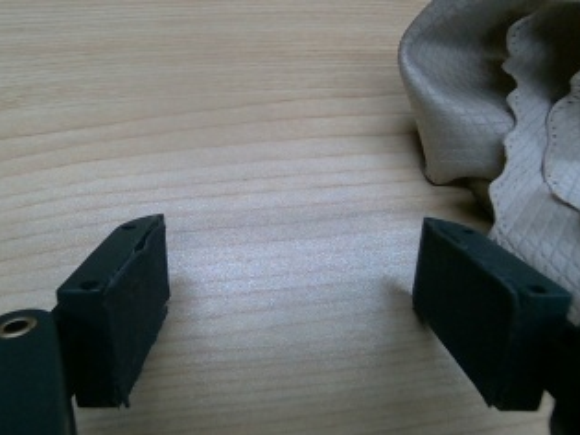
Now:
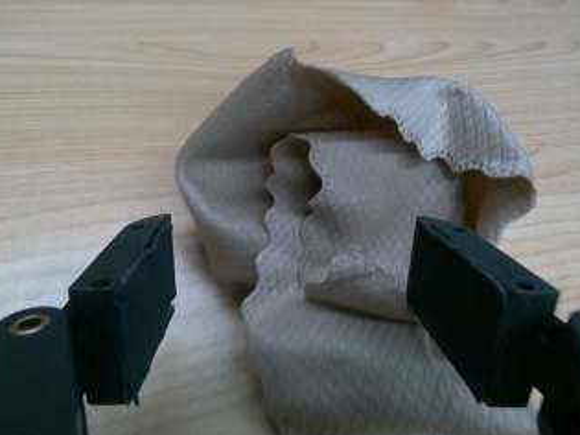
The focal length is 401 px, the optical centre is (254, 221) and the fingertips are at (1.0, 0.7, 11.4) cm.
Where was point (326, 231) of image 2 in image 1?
[578, 120]
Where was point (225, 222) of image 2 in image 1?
[457, 105]
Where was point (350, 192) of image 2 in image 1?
out of view
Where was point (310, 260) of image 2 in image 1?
[553, 153]
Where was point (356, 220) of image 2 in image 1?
out of view
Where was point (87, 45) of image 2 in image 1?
out of view
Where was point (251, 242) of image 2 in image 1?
[490, 127]
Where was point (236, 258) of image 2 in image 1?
[467, 146]
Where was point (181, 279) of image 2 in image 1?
[387, 176]
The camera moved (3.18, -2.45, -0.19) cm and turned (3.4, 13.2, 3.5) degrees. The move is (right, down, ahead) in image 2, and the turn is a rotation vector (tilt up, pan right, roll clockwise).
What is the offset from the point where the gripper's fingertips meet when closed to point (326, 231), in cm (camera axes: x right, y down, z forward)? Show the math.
In image 1: (578, 120)
Lens distortion: small
With the camera's turn undone = (578, 120) rotated by (-3.4, -13.2, -3.5) degrees = (440, 143)
Disparity in x = 440 - 326 = 114 px
Pixels from centre = 440 - 254 = 186 px
Depth = (focal length * move right - pixels from centre * move ahead) / disparity = (401 * 3.18 - 186 * (-0.19)) / 114 = (1275.18 - (-35.34)) / 114 = 1310.52 / 114 = 11.5 cm
Right of the camera = (x - centre x) * depth / focal length = (326 - 254) * 11.5 / 401 = 2.1 cm
Down from the camera = (y - centre y) * depth / focal length = (231 - 221) * 11.5 / 401 = 0.3 cm
Offset = (right, down, depth) - fingertips = (2.1, 0.3, 11.5) - (1.0, 0.7, 11.4) = (1.1, -0.4, 0.1) cm
Between the fingers? yes
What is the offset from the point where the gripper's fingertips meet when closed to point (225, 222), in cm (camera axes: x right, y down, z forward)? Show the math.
In image 1: (457, 105)
Lens distortion: small
With the camera's turn undone = (457, 105) rotated by (-3.4, -13.2, -3.5) degrees = (343, 130)
Disparity in x = 343 - 225 = 118 px
Pixels from centre = 343 - 254 = 89 px
Depth = (focal length * move right - pixels from centre * move ahead) / disparity = (401 * 3.18 - 89 * (-0.19)) / 118 = (1275.18 - (-16.91)) / 118 = 1292.09 / 118 = 10.9 cm
Right of the camera = (x - centre x) * depth / focal length = (225 - 254) * 10.9 / 401 = -0.8 cm
Down from the camera = (y - centre y) * depth / focal length = (222 - 221) * 10.9 / 401 = 0.0 cm
Offset = (right, down, depth) - fingertips = (-0.8, 0.0, 10.9) - (1.0, 0.7, 11.4) = (-1.8, -0.7, -0.5) cm
Between the fingers? yes
